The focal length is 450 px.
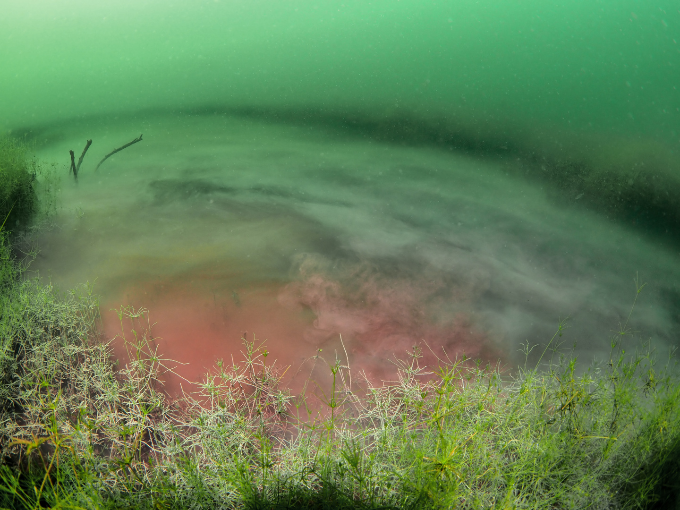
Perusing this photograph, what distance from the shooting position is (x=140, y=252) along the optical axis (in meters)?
1.74

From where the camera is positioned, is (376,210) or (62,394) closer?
(62,394)

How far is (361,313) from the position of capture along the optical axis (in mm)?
1672

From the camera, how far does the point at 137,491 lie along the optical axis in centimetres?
121

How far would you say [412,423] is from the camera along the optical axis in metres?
1.33

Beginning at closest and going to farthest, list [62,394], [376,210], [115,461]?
1. [115,461]
2. [62,394]
3. [376,210]

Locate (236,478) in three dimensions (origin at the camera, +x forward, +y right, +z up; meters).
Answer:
(1.16, -0.27, -0.58)

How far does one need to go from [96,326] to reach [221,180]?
2.39ft

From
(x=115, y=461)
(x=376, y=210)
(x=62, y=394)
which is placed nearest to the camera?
(x=115, y=461)

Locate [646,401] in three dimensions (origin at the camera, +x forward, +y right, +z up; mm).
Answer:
(1373, 933, -447)

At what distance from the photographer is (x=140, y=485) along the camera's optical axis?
1269mm

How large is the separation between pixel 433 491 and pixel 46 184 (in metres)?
1.83

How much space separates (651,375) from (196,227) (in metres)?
1.67

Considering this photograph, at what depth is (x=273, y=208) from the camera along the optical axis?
1.84m

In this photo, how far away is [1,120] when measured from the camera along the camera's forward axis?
1.88 metres

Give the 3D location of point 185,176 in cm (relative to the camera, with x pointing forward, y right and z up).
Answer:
(187, -64, 33)

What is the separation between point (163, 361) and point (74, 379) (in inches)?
11.1

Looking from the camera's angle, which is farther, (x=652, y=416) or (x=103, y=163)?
(x=103, y=163)

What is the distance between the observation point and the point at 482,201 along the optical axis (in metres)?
1.78

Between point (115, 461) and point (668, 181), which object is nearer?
point (115, 461)

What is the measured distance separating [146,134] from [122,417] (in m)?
1.13

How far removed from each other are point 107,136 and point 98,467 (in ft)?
4.23

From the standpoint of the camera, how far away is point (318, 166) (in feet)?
6.14
